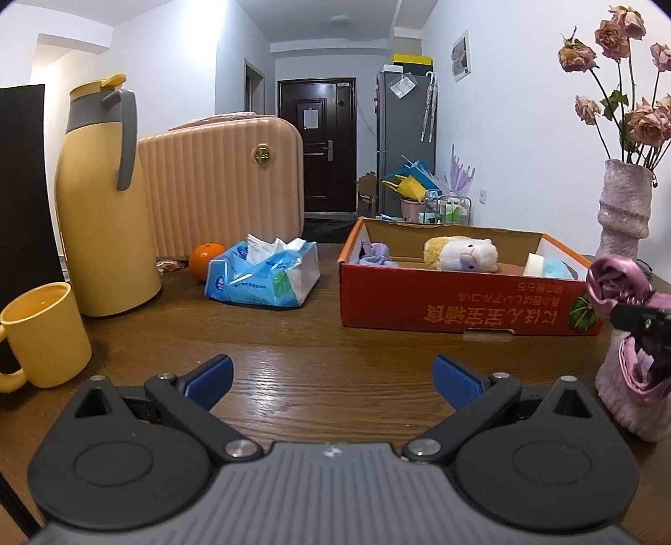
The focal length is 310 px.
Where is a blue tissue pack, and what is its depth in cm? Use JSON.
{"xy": [280, 281], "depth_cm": 35.6}
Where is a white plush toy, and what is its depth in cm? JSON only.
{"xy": [462, 254], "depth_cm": 37.1}
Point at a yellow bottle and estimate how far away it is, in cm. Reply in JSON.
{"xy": [101, 207], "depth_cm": 29.1}
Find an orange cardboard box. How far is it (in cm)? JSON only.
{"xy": [411, 297], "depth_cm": 29.9}
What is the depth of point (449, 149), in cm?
233.6
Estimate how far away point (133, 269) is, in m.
0.35
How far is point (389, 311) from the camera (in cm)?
31.0
